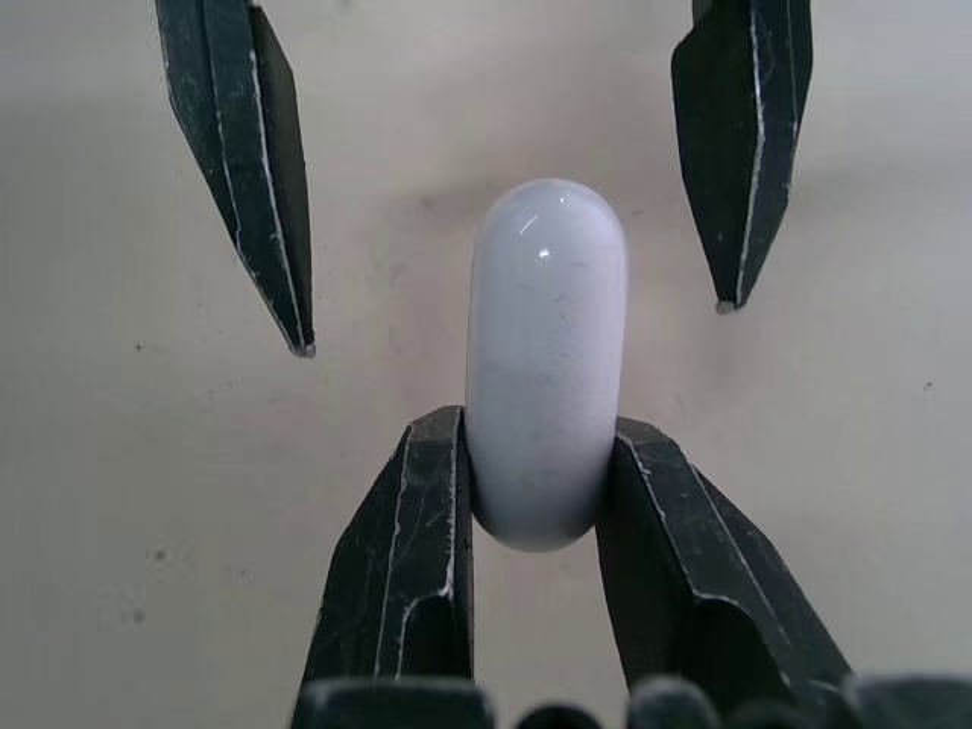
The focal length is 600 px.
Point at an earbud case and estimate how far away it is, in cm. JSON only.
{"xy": [547, 334], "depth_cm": 7.4}
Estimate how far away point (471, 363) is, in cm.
8.2
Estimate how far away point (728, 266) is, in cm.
10.2
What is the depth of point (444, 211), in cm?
16.8
